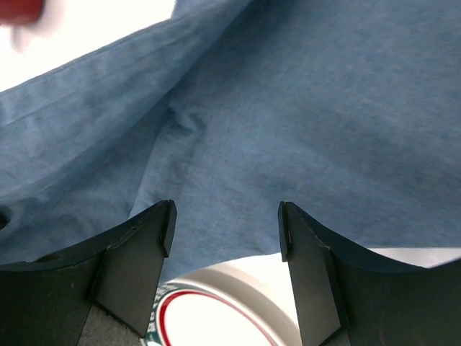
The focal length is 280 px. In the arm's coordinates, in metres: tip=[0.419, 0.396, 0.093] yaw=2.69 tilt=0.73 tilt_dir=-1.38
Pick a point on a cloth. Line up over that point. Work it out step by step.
Cloth: pixel (235, 107)
Where the gripper would land: (270, 174)
Gap right in the image ~ -0.027 m
Gap up in the image ~ 0.046 m
Image right, in the arm's axes = (cos(yaw), sin(yaw)) = (cos(2.69), sin(2.69)) = (-0.900, 0.436)
Image up, in the arm's axes = (-sin(yaw), cos(yaw)) = (-0.436, -0.900)
Move = gap right * image right + gap up * image up = -0.027 * (-0.900, 0.436) + 0.046 * (-0.436, -0.900) = (0.004, -0.053) m
Goal = tip + move = (0.419, 0.396) + (0.004, -0.053) = (0.423, 0.343) m
Distance to move = sqrt(0.004**2 + (-0.053)**2) = 0.053 m
Already lined up (within 0.02 m)? 0.053 >= 0.02, so no
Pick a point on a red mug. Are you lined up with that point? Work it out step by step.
Red mug: pixel (16, 12)
Where the gripper would land: (270, 174)
Gap right in the image ~ -0.266 m
Gap up in the image ~ 0.129 m
Image right, in the arm's axes = (cos(yaw), sin(yaw)) = (cos(2.69), sin(2.69)) = (-0.900, 0.436)
Image up, in the arm's axes = (-sin(yaw), cos(yaw)) = (-0.436, -0.900)
Move = gap right * image right + gap up * image up = -0.266 * (-0.900, 0.436) + 0.129 * (-0.436, -0.900) = (0.183, -0.232) m
Goal = tip + move = (0.419, 0.396) + (0.183, -0.232) = (0.602, 0.164) m
Distance to move = sqrt(0.183**2 + (-0.232)**2) = 0.295 m
Lined up (within 0.02 m)? 0.295 >= 0.02, so no
